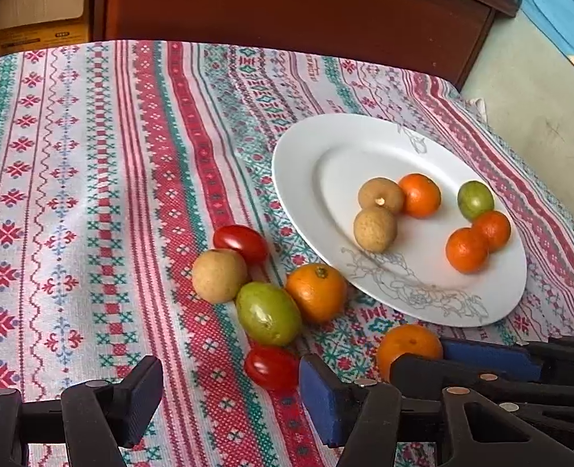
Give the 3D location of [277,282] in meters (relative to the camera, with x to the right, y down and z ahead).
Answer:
(-0.005, 0.026, 0.227)

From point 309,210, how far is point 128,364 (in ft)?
0.456

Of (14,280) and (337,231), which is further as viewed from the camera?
(337,231)

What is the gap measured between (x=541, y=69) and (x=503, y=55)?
0.213 feet

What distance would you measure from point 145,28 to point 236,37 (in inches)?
3.53

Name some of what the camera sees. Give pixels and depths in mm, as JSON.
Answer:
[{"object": "cherry tomato", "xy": [270, 368], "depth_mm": 177}]

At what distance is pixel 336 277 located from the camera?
210 millimetres

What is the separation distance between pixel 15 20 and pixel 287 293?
1.524ft

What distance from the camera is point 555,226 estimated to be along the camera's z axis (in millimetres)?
352

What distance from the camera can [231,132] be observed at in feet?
1.001

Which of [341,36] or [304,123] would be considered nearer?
[304,123]

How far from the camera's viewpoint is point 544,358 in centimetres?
17.0

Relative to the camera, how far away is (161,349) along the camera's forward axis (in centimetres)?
18.2

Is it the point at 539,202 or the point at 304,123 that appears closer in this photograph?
the point at 304,123

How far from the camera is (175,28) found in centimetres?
36.2

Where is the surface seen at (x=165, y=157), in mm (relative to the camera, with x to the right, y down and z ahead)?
(-77, -49, 263)

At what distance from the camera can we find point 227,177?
0.886ft

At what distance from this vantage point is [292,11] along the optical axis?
0.384 metres
